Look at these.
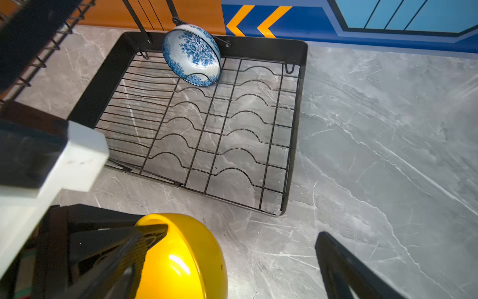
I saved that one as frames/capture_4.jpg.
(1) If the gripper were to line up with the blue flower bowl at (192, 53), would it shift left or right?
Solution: Left.
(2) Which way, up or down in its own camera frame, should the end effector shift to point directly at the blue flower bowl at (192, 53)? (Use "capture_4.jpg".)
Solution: Up.
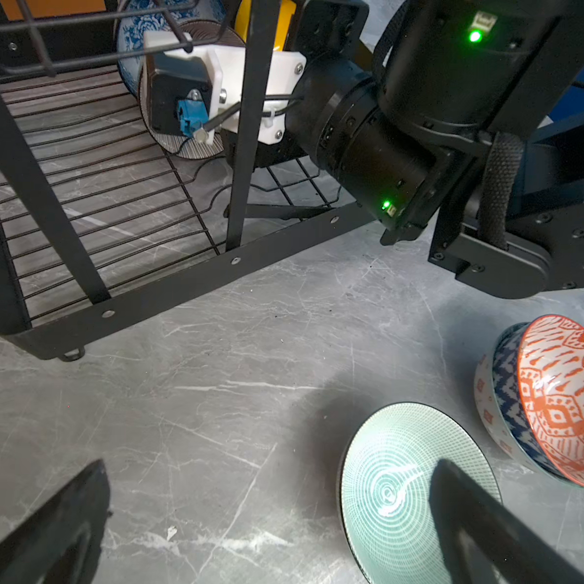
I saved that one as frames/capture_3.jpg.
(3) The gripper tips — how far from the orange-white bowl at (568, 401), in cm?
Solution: 33.0 centimetres.
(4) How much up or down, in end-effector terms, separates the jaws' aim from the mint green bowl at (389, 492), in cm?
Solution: 15.6 centimetres down.
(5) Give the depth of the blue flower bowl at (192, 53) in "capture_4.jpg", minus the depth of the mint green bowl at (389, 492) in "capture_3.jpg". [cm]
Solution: 10.3 centimetres.
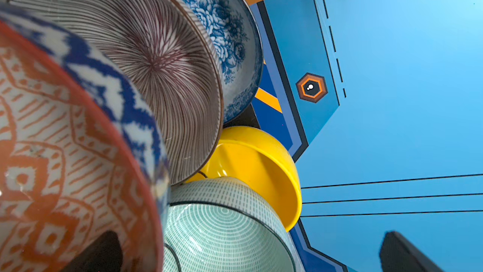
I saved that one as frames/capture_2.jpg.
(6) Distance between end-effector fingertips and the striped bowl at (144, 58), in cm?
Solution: 12.8 centimetres.
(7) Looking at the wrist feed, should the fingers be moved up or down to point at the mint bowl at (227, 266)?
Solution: Down.
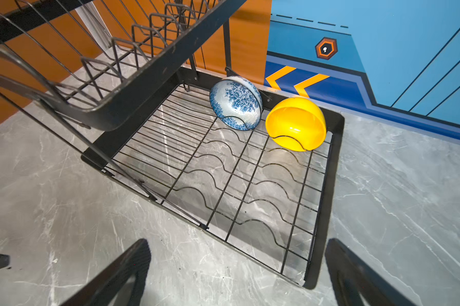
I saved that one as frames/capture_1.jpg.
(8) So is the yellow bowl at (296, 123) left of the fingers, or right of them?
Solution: Right.
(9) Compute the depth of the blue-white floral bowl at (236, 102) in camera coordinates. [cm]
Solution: 40.0 centimetres.
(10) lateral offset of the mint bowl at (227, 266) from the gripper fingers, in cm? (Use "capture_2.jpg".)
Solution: 2.1 centimetres left.
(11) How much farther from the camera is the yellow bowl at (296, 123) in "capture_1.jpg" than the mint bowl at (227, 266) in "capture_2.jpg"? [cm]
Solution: 14.2 centimetres.
